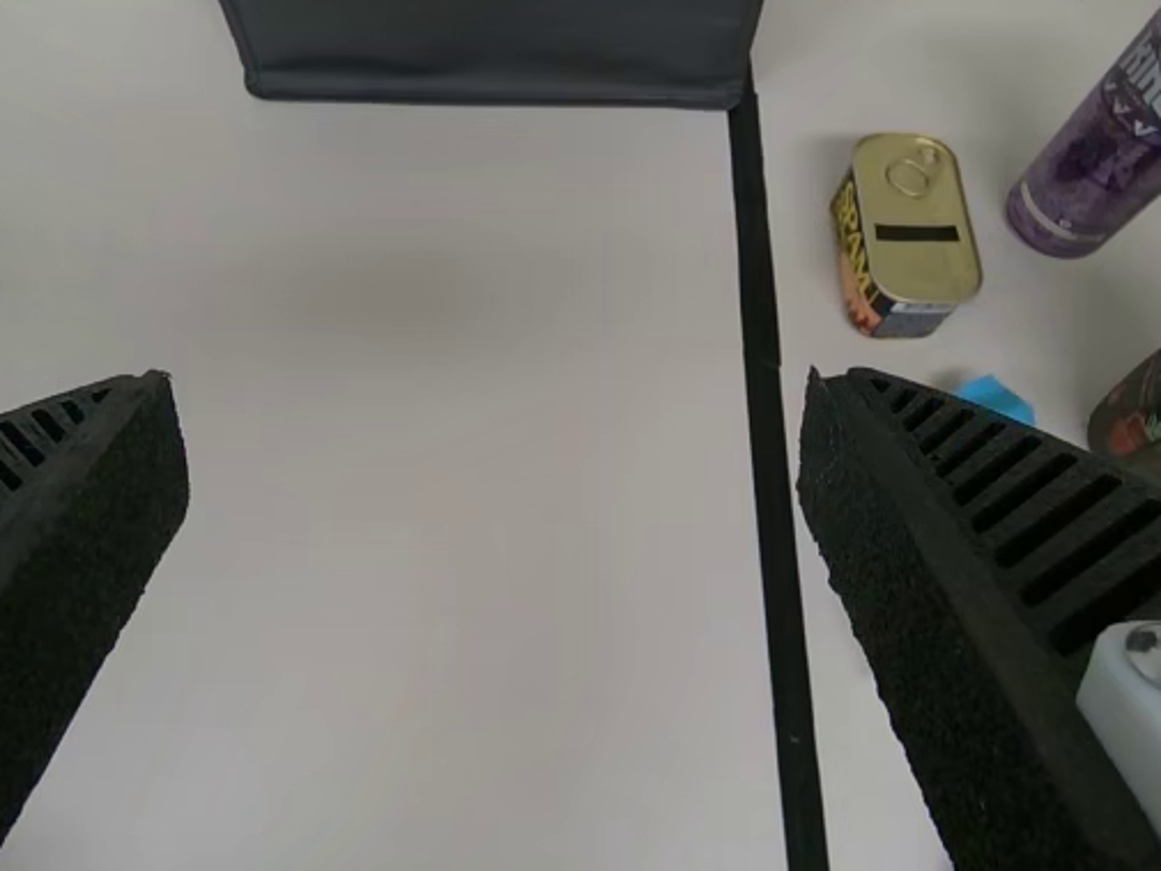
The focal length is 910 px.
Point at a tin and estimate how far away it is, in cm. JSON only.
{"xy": [902, 219], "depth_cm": 45.9}
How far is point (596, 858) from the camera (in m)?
0.379
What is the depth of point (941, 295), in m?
0.440
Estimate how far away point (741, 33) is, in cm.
49.6
